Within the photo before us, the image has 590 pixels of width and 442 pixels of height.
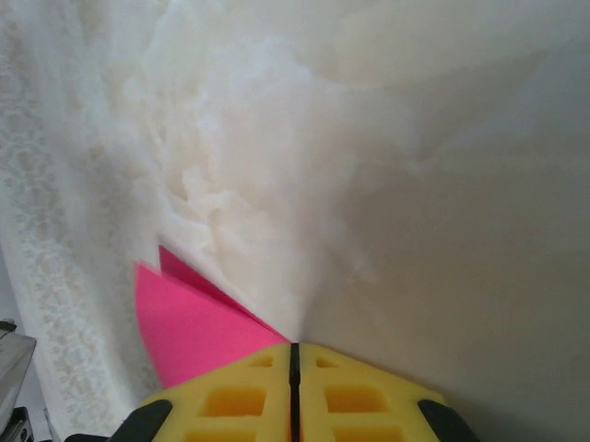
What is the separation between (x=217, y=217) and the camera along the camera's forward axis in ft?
0.353

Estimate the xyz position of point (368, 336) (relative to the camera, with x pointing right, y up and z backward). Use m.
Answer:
(0.016, -0.024, -0.077)

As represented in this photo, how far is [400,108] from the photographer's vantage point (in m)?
0.061

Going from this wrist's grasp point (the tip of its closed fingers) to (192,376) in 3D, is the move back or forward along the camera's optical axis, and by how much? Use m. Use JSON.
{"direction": "forward", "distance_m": 0.049}

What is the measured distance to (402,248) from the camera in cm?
6.7

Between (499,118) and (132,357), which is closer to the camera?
(499,118)

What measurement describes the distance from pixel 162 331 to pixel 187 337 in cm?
2.1

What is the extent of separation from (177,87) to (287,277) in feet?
0.213

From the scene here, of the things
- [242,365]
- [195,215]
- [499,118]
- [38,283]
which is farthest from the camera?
[38,283]

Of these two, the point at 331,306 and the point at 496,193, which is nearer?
the point at 496,193

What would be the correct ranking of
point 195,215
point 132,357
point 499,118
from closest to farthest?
point 499,118 → point 195,215 → point 132,357

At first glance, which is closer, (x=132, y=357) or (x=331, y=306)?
(x=331, y=306)

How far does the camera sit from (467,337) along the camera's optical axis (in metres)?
0.062

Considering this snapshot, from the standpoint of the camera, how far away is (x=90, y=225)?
0.646ft

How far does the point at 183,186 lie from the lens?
0.384 ft

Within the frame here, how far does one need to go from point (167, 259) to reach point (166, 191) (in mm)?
27

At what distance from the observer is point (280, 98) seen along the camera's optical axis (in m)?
0.079

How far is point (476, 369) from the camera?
0.062 metres

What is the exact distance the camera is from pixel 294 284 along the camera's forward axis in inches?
3.55

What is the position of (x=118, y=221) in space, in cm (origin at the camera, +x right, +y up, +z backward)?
(-8.1, 0.2, -16.5)

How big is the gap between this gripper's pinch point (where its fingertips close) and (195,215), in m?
0.055

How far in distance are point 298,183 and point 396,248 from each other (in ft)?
0.088

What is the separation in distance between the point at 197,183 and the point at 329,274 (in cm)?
5.3

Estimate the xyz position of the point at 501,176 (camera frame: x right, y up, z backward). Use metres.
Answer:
(0.030, 0.007, -0.053)

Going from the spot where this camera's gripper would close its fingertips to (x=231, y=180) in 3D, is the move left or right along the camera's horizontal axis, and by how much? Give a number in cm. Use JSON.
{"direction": "left", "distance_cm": 1.8}

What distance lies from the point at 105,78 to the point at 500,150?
14.4cm

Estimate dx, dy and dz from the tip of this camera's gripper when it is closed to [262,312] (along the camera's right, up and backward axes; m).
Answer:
(-0.010, 0.011, -0.009)
